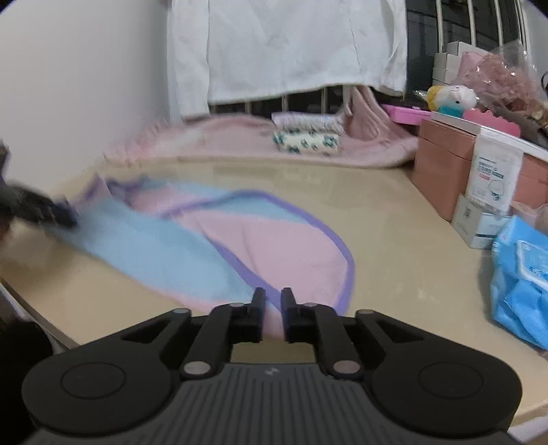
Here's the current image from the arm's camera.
Q1. What's the depth to the spot at (360, 25)?
a: 258 mm
b: 528 mm
A1. b: 528 mm

Q2. Does the spot at (481, 161) fall at a range of less than 100 mm from the camera?
a: No
b: Yes
A2. a: No

Q3. What is the direct line distance between the spot at (215, 54) and the spot at (231, 123)?
a: 1030 mm
b: 131 mm
c: 260 mm
d: 518 mm
A3. c: 260 mm

